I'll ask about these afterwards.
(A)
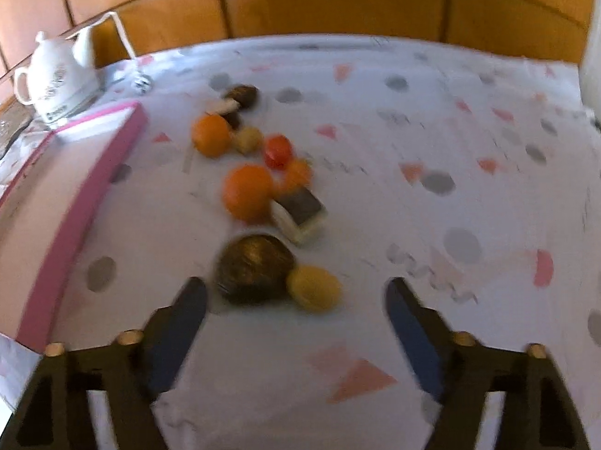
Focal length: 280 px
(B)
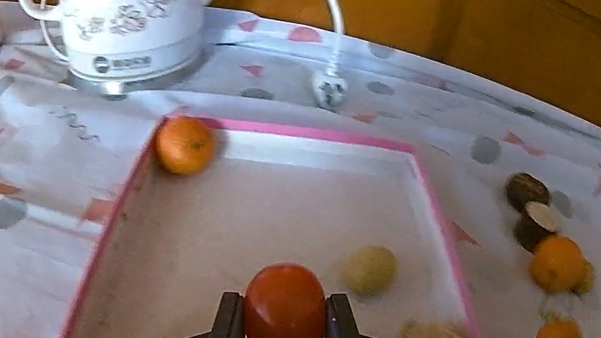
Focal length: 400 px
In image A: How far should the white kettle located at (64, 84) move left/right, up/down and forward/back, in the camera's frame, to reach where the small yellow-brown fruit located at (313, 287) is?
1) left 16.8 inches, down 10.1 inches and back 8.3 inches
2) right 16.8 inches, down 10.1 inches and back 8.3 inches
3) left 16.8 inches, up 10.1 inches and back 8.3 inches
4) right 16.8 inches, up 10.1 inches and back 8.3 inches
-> 2
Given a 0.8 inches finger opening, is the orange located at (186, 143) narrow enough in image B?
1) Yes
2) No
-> 2
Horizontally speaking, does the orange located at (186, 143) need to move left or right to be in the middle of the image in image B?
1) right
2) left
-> 1
